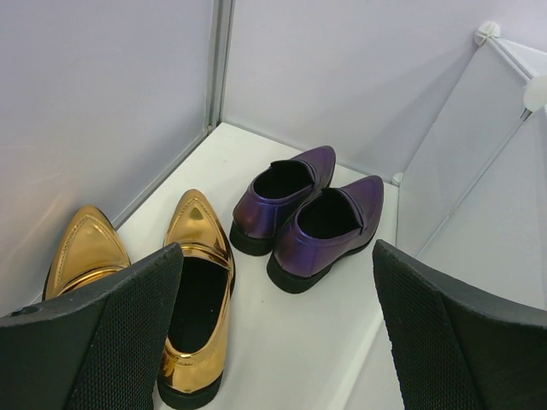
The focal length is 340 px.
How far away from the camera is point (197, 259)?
0.38 meters

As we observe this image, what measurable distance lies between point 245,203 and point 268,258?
0.323 ft

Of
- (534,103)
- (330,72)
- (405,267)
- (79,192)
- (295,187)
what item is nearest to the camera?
(405,267)

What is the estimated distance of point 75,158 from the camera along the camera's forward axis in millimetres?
414

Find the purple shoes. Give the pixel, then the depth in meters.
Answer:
(311, 217), 0.488 meters

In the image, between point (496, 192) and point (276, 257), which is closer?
point (496, 192)

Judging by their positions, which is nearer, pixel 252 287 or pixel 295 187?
pixel 252 287

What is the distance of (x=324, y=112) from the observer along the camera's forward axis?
2.265 ft

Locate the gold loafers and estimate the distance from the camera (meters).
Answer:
(195, 291), 0.364 meters

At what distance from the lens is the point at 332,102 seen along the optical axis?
673 millimetres

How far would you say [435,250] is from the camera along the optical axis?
0.42m

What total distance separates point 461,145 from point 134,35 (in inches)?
18.23

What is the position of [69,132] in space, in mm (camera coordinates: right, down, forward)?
(-245, -88, 390)

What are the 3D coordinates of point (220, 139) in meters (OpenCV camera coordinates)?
(-0.118, -0.141, 0.697)

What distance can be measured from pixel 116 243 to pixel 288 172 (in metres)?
0.26

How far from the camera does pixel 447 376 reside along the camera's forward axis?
82mm

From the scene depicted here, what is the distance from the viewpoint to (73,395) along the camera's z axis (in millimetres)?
73

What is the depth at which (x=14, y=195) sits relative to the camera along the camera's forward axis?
34.9 centimetres

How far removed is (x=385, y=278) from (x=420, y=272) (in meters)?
0.03
